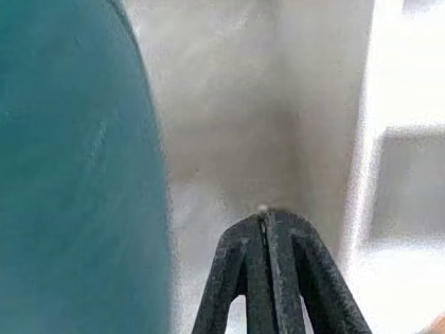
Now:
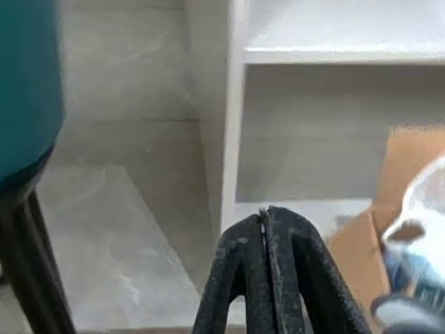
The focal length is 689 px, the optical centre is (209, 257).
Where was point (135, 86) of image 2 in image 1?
[220, 76]
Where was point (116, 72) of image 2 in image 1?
[198, 59]
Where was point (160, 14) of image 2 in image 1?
out of view
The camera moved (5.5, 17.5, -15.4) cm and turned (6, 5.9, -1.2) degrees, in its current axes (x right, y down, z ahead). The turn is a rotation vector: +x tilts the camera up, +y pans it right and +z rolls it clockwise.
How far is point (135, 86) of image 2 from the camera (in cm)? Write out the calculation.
Match in image 1: (220, 76)
Lens distortion: small
With the camera's turn undone = (220, 76) rotated by (-6, -5.9, 1.2) degrees = (152, 150)
Parallax in y = 150 − 86 = 64 px
Pixels from centre = 150 − 257 = -107 px
Depth = (focal length × move down − pixels from centre × move ahead) / parallax = (689 × 17.5 − (-107) × (-15.4)) / 64 = (12057.5 − 1647.8) / 64 = 10409.7 / 64 = 162.7 cm
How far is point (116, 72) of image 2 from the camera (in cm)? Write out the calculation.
Match in image 1: (198, 59)
Lens distortion: small
With the camera's turn undone = (198, 59) rotated by (-6, -5.9, 1.2) degrees = (131, 133)
Parallax in y = 133 − 72 = 61 px
Pixels from centre = 133 − 257 = -124 px
Depth = (focal length × move down − pixels from centre × move ahead) / parallax = (689 × 17.5 − (-124) × (-15.4)) / 61 = (12057.5 − 1909.6) / 61 = 10147.9 / 61 = 166.4 cm
